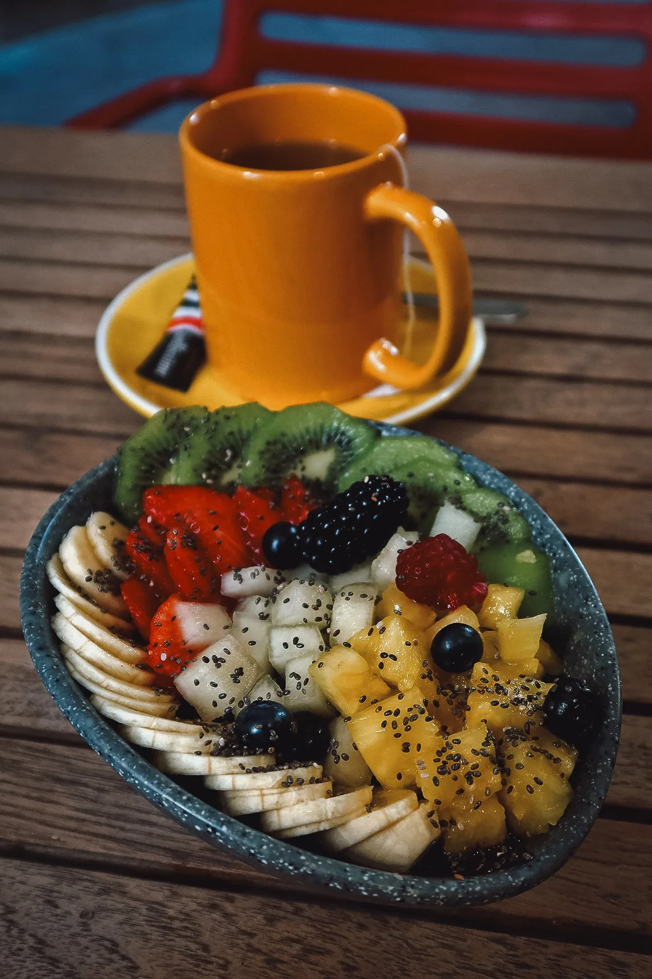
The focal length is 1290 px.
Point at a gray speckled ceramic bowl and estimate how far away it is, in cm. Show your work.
Position in the image: (284, 856)
Opposite edges: (35, 665), (612, 763)
Apparent span = √((612 - 35)² + (763 - 665)²) = 585 px
Real span ≈ 15.3 cm
Depth = focal length × real span / apparent span = 1290 × 15.3 / 585 = 33.7 cm
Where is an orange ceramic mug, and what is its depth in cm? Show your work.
Position in the image: (312, 246)
Opposite edges: (256, 87), (362, 392)
Apparent span = √((362 - 256)² + (392 - 87)²) = 323 px
Real span ≈ 11.3 cm
Depth = focal length × real span / apparent span = 1290 × 11.3 / 323 = 45.1 cm
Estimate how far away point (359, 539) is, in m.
0.385
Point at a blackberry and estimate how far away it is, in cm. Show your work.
Position in the image: (353, 525)
Opposite edges: (305, 560), (403, 487)
Apparent span = √((403 - 305)² + (560 - 487)²) = 122 px
Real span ≈ 3.7 cm
Depth = focal length × real span / apparent span = 1290 × 3.7 / 122 = 39.1 cm
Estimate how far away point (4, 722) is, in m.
0.389
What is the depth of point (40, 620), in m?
0.364
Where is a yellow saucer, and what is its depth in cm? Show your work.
Position in the image: (212, 390)
Opposite edges: (98, 337), (476, 369)
Apparent span = √((476 - 98)² + (369 - 337)²) = 379 px
Real span ≈ 14.7 cm
Depth = focal length × real span / apparent span = 1290 × 14.7 / 379 = 50.0 cm
